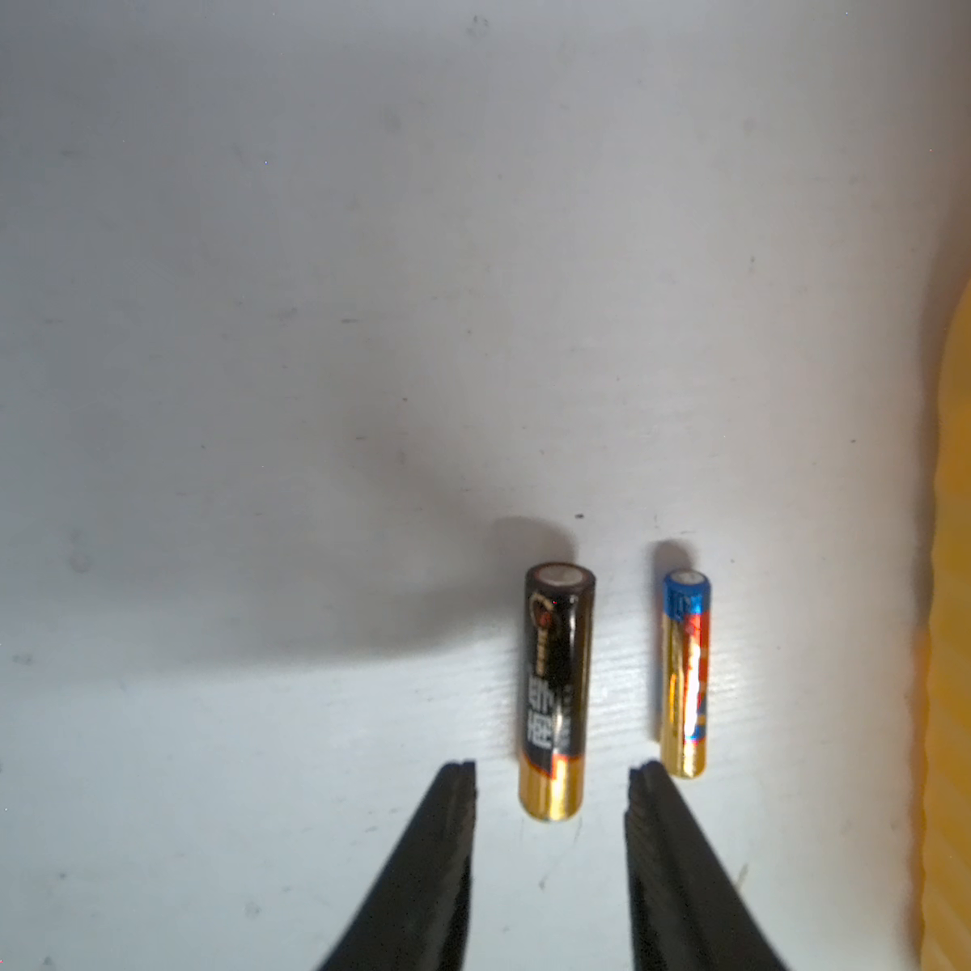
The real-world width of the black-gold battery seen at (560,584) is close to 0.5 inches.
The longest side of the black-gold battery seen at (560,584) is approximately 2.0 inches.
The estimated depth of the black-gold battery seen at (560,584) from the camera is 4.1 inches.
